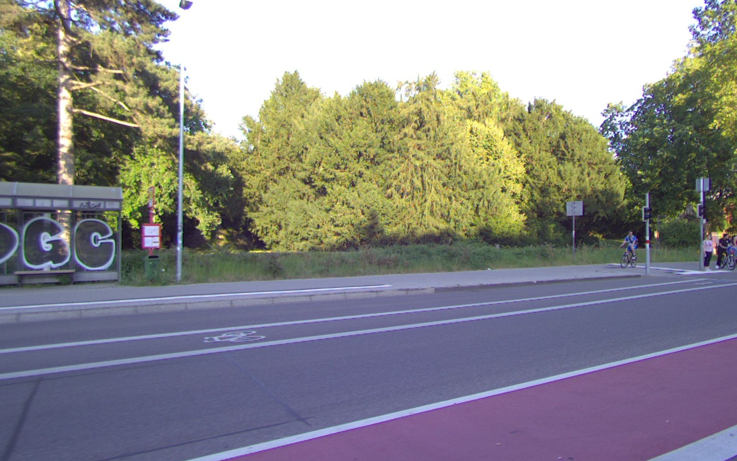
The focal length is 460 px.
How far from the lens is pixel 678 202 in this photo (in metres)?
53.4

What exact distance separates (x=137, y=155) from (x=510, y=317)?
37129mm

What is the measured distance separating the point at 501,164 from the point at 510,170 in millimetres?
2054

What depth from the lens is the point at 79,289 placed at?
12.4 meters

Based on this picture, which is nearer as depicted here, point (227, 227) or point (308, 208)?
point (308, 208)

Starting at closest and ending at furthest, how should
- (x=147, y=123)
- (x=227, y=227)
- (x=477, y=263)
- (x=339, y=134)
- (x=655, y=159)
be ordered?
(x=477, y=263) < (x=147, y=123) < (x=339, y=134) < (x=655, y=159) < (x=227, y=227)

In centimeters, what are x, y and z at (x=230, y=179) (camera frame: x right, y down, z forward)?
(-1468, -526, 4954)

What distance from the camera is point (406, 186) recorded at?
1675 inches

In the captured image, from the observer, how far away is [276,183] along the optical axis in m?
46.5

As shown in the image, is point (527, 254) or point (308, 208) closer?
point (527, 254)

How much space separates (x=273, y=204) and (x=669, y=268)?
33.6 meters

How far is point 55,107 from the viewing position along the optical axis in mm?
34890

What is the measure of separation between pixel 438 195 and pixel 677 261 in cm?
1916

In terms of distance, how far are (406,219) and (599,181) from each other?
20.0 meters

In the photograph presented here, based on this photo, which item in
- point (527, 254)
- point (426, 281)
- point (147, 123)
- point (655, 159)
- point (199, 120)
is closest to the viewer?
point (426, 281)

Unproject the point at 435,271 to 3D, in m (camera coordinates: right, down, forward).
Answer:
(2.71, 1.57, 18.59)

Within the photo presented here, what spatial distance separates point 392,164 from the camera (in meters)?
40.9

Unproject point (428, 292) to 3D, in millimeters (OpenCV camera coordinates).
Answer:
(1690, 1664, 12913)

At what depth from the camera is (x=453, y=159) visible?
1629 inches

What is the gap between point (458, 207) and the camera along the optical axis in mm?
39334

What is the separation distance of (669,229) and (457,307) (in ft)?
132

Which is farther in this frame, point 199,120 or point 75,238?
point 199,120

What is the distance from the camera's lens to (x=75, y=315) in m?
9.25
